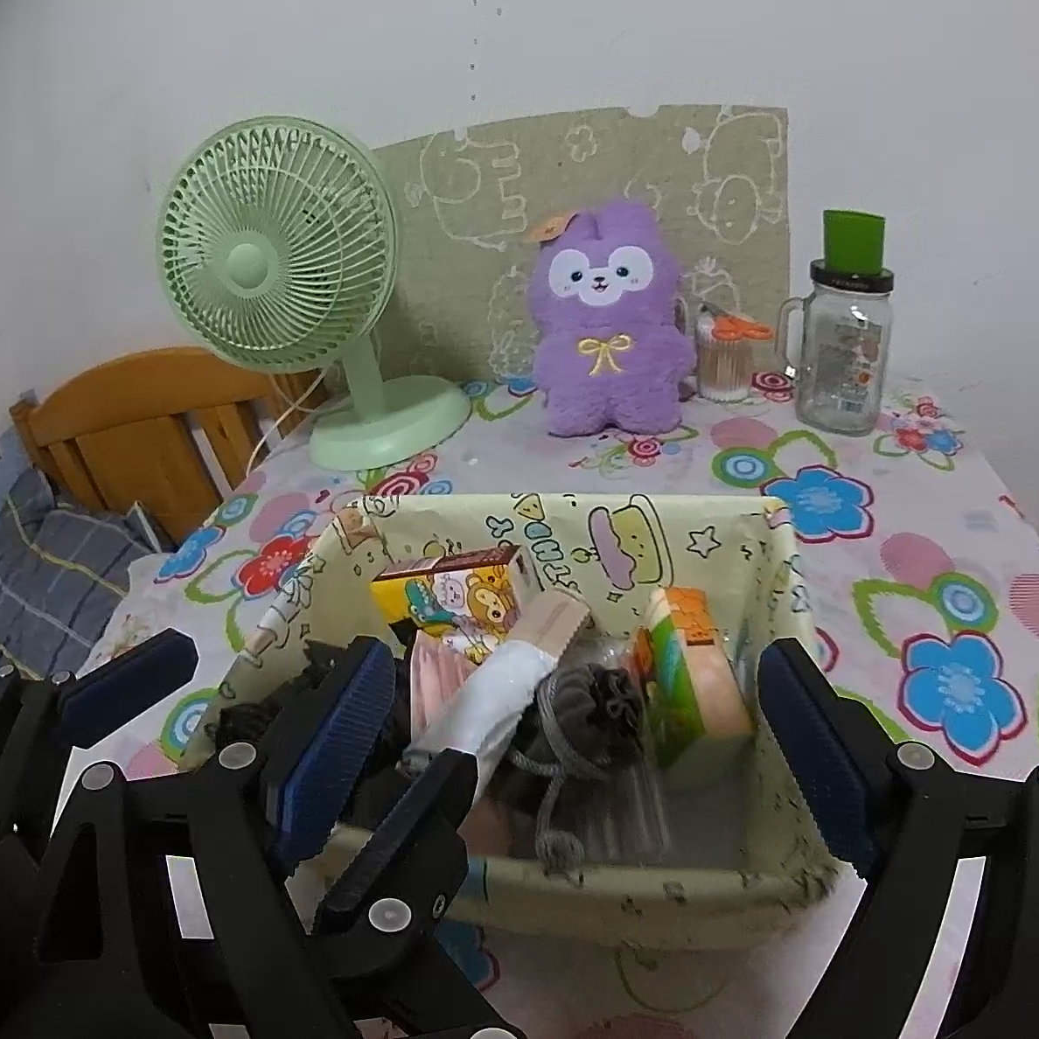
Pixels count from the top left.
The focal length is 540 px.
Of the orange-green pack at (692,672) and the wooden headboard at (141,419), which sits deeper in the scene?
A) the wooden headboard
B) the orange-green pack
A) the wooden headboard
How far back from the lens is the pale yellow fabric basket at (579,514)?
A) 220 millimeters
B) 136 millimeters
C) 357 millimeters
A) 220 millimeters
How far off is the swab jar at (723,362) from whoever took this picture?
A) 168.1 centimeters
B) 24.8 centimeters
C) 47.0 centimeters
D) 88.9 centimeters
C) 47.0 centimeters
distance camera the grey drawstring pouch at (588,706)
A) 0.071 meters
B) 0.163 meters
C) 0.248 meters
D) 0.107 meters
B) 0.163 meters
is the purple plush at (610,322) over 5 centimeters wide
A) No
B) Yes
B) Yes
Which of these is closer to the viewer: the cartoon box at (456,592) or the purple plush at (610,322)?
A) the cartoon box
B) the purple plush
A) the cartoon box
